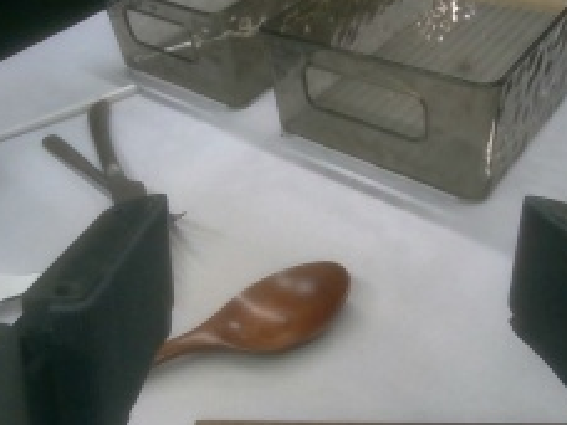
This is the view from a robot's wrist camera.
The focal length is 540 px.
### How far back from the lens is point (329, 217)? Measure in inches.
Roughly 12 in

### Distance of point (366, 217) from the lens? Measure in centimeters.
Roughly 30 cm

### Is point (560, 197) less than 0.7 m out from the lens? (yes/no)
Yes

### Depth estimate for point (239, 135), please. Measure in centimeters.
Roughly 38 cm

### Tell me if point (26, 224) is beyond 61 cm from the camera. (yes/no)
No

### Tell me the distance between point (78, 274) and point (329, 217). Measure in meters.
Roughly 0.24 m

